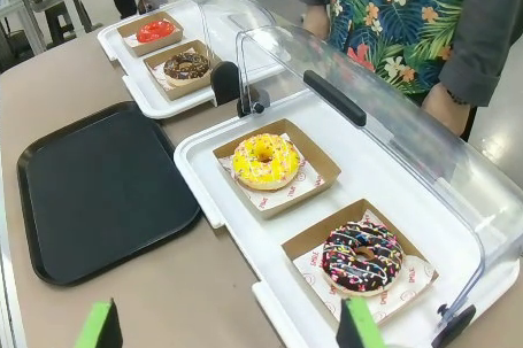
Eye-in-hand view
Operator: Measure the width of the yellow donut from the image. In mm, please. A rough figure will do.
Robot: 93 mm
